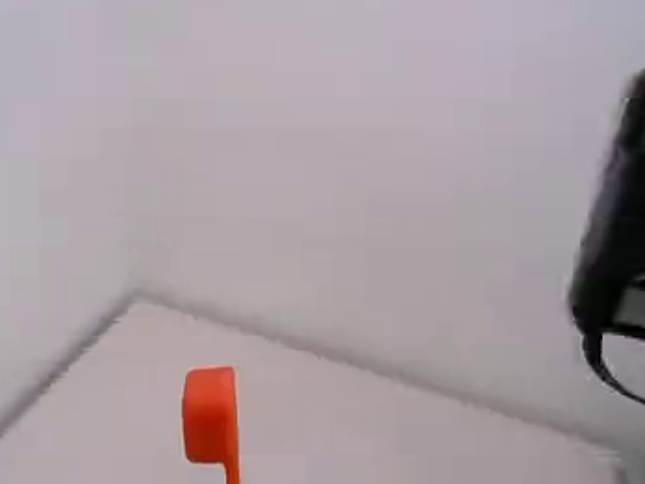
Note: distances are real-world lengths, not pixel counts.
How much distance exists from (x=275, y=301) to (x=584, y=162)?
16.98 inches

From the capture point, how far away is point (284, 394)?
912 mm

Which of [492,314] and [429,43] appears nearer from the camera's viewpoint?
[429,43]

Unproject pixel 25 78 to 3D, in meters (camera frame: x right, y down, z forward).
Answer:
(-0.270, -0.149, 0.637)

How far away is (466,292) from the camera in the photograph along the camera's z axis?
0.959m

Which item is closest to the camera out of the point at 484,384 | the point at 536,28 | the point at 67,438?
the point at 67,438

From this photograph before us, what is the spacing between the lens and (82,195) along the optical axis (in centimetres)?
80.8

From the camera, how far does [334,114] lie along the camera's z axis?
0.918 metres

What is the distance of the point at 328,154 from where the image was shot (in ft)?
3.077

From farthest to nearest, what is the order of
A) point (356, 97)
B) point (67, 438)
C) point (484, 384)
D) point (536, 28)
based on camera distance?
1. point (484, 384)
2. point (356, 97)
3. point (536, 28)
4. point (67, 438)

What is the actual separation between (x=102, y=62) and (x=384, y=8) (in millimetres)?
330

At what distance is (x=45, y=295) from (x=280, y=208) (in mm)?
339

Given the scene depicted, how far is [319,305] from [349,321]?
0.154 feet

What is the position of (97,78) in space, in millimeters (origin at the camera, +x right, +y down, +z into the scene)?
(-247, -179, 779)

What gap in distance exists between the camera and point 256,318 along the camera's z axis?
3.395 ft

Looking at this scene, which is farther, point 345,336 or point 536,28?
point 345,336

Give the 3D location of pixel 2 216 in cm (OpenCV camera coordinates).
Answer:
(-30.1, -2.5, 65.4)

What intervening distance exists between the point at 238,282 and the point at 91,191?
0.274 metres

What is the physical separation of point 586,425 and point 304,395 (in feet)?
1.235

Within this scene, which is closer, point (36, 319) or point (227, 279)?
point (36, 319)

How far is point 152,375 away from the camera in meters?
0.877

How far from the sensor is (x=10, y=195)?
657mm

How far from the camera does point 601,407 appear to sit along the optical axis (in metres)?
0.972
